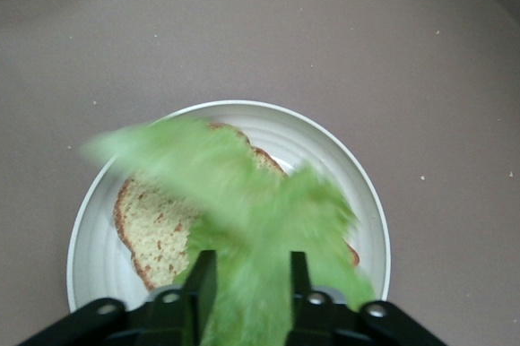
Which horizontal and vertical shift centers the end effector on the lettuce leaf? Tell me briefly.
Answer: Slide 0.4 cm to the right and 1.8 cm up.
